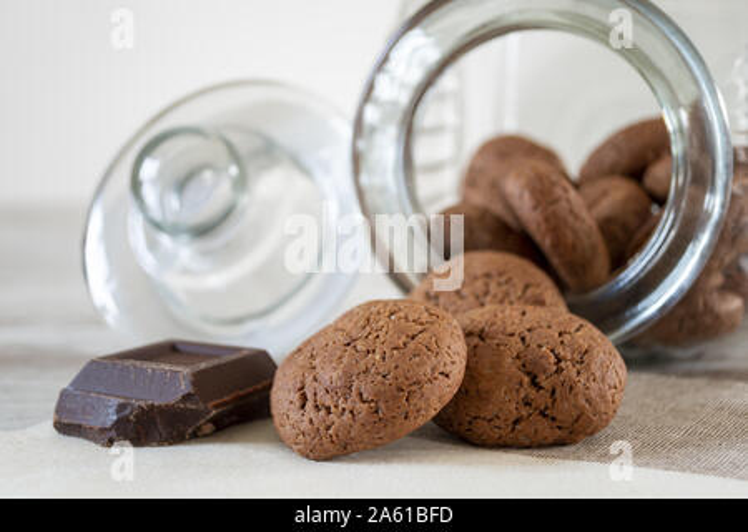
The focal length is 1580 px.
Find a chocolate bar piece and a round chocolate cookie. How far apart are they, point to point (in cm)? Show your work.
Chocolate bar piece: pixel (165, 393), depth ≈ 38.5 cm
Round chocolate cookie: pixel (368, 378), depth ≈ 36.5 cm
Gap in the image plane ≈ 5.0 cm
Depth gap = 38.5 - 36.5 = 2.0 cm
Distance = √(gap in the image plane² + depth gap²) = √(5.0² + 2.0²) = 5.4 cm
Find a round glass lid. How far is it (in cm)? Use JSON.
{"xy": [223, 218], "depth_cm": 48.2}
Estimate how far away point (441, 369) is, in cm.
36.7
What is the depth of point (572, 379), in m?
0.38
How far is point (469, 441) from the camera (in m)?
0.38
